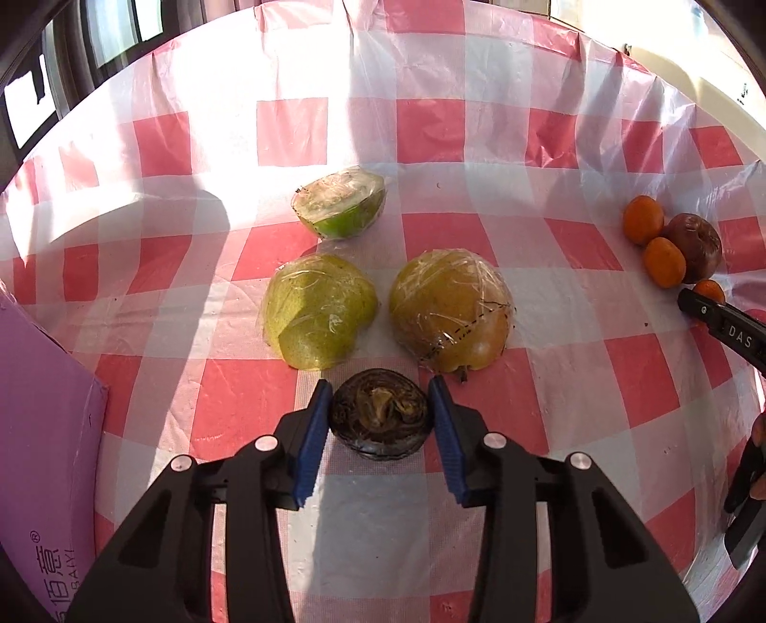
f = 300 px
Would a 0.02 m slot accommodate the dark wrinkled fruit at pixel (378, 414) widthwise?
nope
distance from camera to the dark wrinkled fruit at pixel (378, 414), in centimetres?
Estimated at 10.3 cm.
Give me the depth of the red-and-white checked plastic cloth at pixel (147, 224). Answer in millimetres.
The camera is 190 mm from the red-and-white checked plastic cloth at pixel (147, 224).
